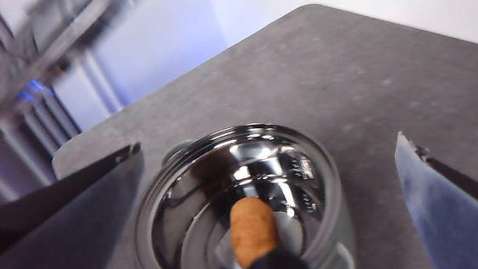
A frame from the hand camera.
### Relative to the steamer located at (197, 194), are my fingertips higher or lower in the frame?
In the frame, the fingertips appear higher than the steamer located at (197, 194).

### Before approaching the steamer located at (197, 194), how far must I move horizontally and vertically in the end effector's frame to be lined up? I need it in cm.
Shift 9.9 cm left and 26.1 cm down.

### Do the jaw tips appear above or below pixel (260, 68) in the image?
The jaw tips appear below pixel (260, 68) in the image.

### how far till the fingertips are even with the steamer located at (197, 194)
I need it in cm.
That'd be 31.0 cm.

